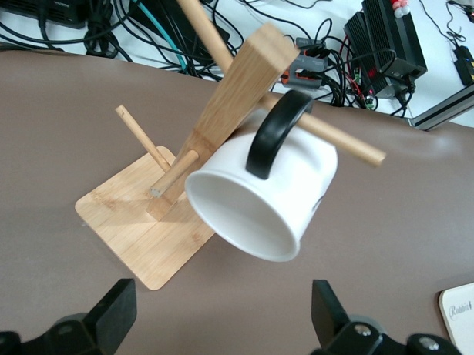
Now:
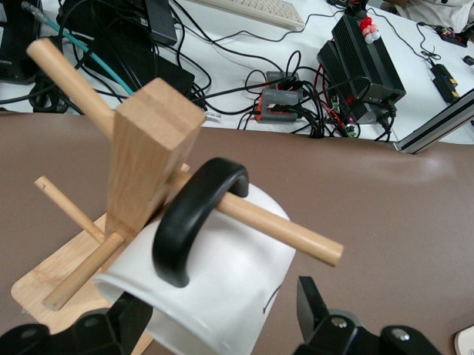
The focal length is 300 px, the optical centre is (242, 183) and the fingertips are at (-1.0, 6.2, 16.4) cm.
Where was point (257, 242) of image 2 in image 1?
[312, 157]
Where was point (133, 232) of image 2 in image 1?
[212, 148]
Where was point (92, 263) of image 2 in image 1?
[178, 170]
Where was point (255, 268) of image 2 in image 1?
[311, 174]
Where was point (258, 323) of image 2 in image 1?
[308, 217]
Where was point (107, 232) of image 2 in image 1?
[184, 150]
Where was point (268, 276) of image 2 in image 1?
[318, 185]
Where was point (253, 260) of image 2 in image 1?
[310, 168]
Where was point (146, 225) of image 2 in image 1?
[225, 141]
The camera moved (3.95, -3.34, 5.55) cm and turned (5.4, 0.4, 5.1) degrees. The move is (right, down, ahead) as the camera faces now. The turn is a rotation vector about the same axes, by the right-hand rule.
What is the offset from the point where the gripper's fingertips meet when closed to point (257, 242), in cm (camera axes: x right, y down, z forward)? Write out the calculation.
Match in image 1: (312, 157)
Lens distortion: small
With the camera's turn undone = (312, 157) rotated by (-5.4, -0.4, -5.1) degrees = (308, 179)
Parallax in y = 179 - 242 = -63 px
Pixels from centre = 179 - 183 = -4 px
Depth = (focal length * move down - pixels from centre * move ahead) / parallax = (300 * (-3.34) - (-4) * 5.55) / (-63) = (-1002 - (-22.2)) / (-63) = -979.8 / (-63) = 15.6 cm
Right of the camera = (x - centre x) * depth / focal length = (257 - 242) * 15.6 / 300 = 0.8 cm
Down from the camera = (y - centre y) * depth / focal length = (242 - 183) * 15.6 / 300 = 3.1 cm
Offset = (right, down, depth) - fingertips = (0.8, 3.1, 15.6) - (-1.0, 6.2, 16.4) = (1.8, -3.1, -0.8) cm
Between the fingers? no
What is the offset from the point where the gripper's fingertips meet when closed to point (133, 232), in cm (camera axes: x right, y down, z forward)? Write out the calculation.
Match in image 1: (212, 148)
Lens distortion: small
With the camera's turn undone = (212, 148) rotated by (-5.4, -0.4, -5.1) degrees = (208, 179)
Parallax in x = 208 - 133 = 75 px
Pixels from centre = 208 - 242 = -34 px
Depth = (focal length * move right - pixels from centre * move ahead) / parallax = (300 * 3.95 - (-34) * 5.55) / 75 = (1185 - (-188.7)) / 75 = 1373.7 / 75 = 18.3 cm
Right of the camera = (x - centre x) * depth / focal length = (133 - 242) * 18.3 / 300 = -6.6 cm
Down from the camera = (y - centre y) * depth / focal length = (232 - 183) * 18.3 / 300 = 3.0 cm
Offset = (right, down, depth) - fingertips = (-6.6, 3.0, 18.3) - (-1.0, 6.2, 16.4) = (-5.6, -3.2, 1.9) cm
Between the fingers? no
